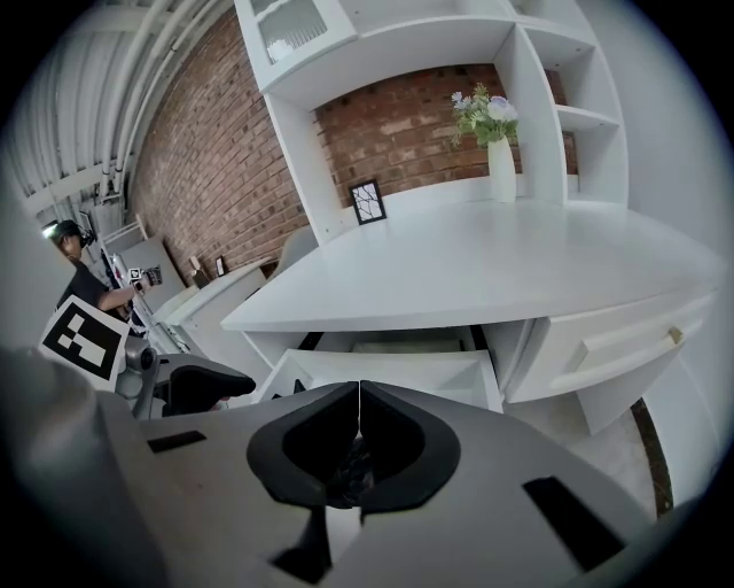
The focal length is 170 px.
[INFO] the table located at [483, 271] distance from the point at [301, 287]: 22.2 centimeters
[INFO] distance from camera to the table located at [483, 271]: 13.9 centimeters
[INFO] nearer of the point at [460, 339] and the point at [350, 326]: the point at [350, 326]
